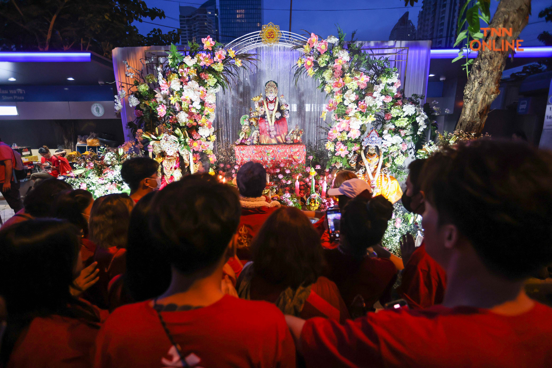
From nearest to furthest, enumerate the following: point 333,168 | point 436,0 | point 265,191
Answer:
point 265,191 → point 333,168 → point 436,0

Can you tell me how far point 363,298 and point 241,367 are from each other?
33.2 inches

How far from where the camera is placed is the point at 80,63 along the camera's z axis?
23.6 feet

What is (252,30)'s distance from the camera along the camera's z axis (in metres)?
24.3

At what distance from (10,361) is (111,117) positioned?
11.3 m

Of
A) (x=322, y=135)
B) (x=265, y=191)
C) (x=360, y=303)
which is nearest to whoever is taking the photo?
(x=360, y=303)

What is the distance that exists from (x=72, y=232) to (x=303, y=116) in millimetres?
7281

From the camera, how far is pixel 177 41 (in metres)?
10.4

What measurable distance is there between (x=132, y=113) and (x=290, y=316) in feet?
26.5

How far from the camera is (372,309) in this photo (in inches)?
63.2

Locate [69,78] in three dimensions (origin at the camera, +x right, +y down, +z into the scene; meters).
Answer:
(-7.00, -3.58, 8.93)

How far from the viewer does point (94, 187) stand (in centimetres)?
478

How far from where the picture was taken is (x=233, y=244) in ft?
3.65

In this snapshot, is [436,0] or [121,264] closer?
[121,264]

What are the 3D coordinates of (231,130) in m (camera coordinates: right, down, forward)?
(-1.30, -1.58, 7.75)

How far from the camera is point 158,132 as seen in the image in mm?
5117

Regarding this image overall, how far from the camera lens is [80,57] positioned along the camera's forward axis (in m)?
6.91

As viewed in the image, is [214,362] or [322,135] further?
[322,135]

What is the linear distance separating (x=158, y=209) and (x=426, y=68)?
25.8 ft

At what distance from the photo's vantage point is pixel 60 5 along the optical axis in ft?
27.3

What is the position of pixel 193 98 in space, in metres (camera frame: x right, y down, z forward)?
(-1.58, -1.63, 5.00)

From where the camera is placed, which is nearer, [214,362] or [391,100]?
[214,362]

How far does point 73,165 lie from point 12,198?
162cm
